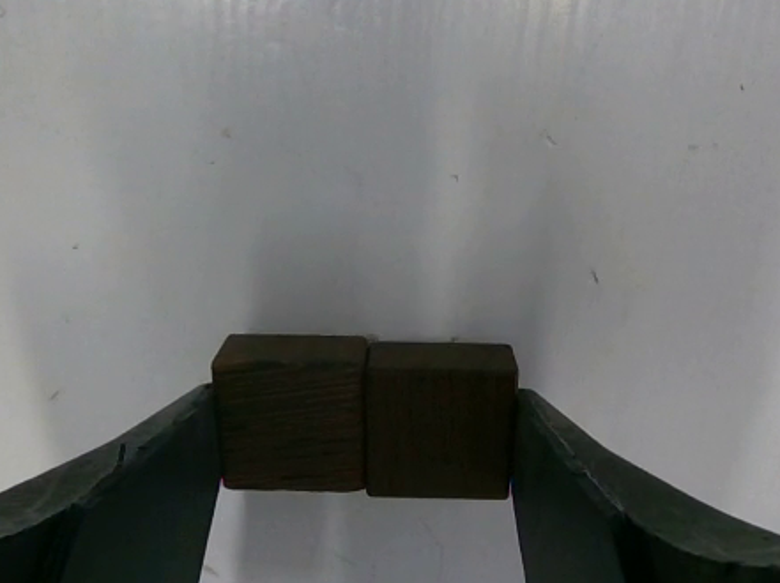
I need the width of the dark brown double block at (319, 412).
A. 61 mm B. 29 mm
B
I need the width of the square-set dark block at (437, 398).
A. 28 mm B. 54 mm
A
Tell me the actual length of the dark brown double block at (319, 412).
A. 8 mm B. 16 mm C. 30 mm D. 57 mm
D
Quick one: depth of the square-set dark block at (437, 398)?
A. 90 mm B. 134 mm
B
